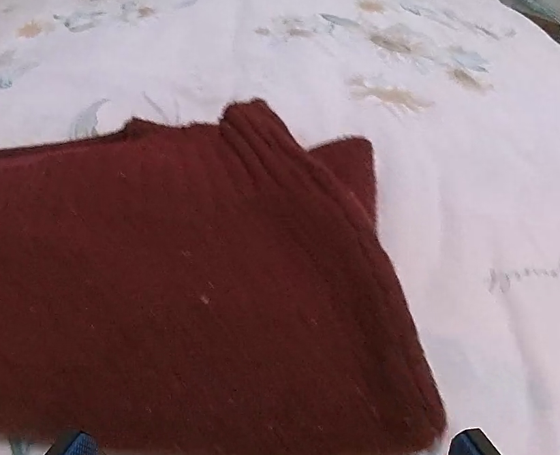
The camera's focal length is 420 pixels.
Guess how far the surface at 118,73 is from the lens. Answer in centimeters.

Roughly 40 centimeters from the viewpoint.

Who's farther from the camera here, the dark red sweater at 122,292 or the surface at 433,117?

The surface at 433,117 is further away.

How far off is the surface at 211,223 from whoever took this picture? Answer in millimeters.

Estimated at 225 millimeters.

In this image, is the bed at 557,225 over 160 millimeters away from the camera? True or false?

true

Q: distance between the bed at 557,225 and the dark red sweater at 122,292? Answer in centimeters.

Around 31 centimeters, point to point.

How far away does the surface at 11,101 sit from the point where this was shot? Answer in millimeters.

The camera is 378 millimeters from the surface at 11,101.

